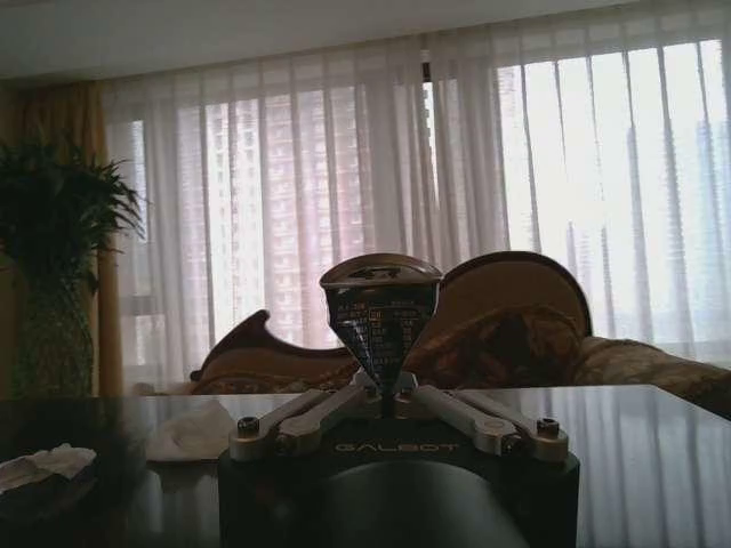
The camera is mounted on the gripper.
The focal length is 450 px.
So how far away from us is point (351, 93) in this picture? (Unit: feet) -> 8.4
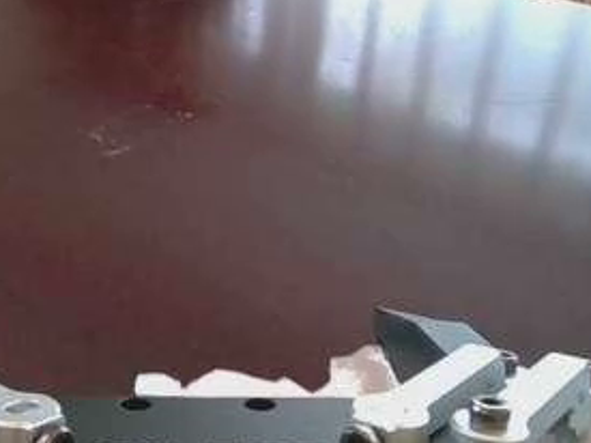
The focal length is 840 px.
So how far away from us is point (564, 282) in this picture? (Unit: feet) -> 0.9
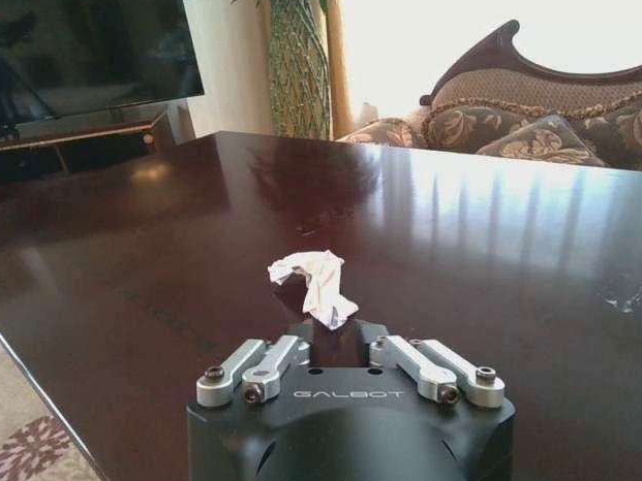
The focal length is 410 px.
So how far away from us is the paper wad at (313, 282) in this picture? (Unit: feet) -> 0.9
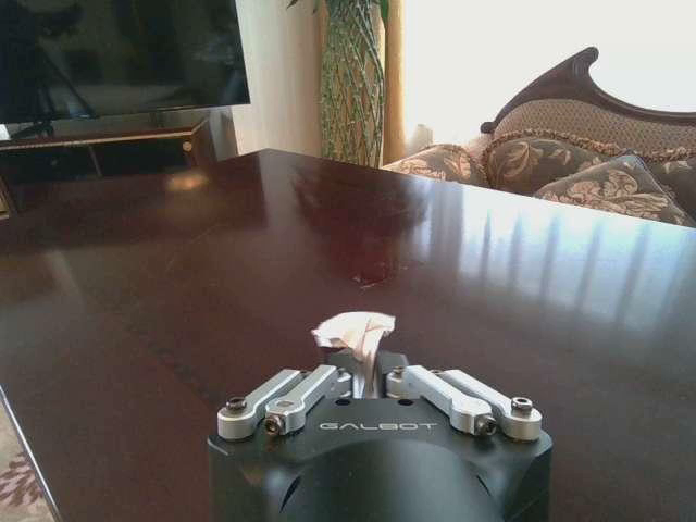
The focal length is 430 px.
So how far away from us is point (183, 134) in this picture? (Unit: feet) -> 6.7
